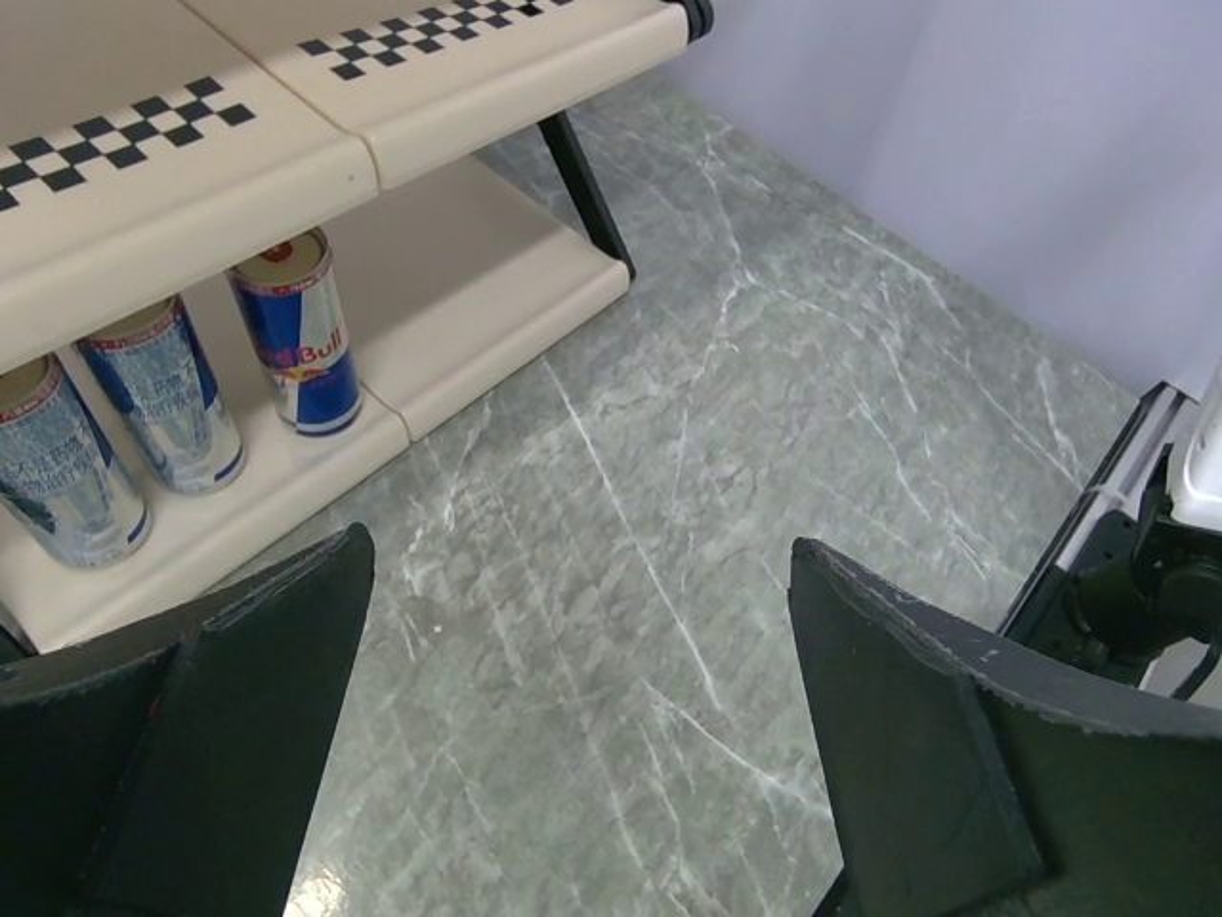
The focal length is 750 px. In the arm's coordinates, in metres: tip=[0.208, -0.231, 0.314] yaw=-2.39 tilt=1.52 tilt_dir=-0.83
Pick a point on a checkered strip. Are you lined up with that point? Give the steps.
Checkered strip: pixel (62, 161)
Going straight down, the gripper lands at: (496, 833)
Offset right in the picture ≈ -0.202 m
Offset up in the picture ≈ 0.191 m
Picture right, in the arm's axes = (cos(yaw), sin(yaw)) = (cos(-2.39), sin(-2.39)) = (-0.731, -0.683)
Picture up, in the arm's axes = (-sin(yaw), cos(yaw)) = (0.683, -0.731)
Move = offset right * picture right + offset up * picture up = -0.202 * (-0.731, -0.683) + 0.191 * (0.683, -0.731) = (0.278, -0.002) m
Target = tip + move = (0.208, -0.231) + (0.278, -0.002) = (0.486, -0.233) m
Distance to move = sqrt(0.278^2 + (-0.002)^2) = 0.278 m
Lined up (within 0.02 m)? 0.278 >= 0.02, so no
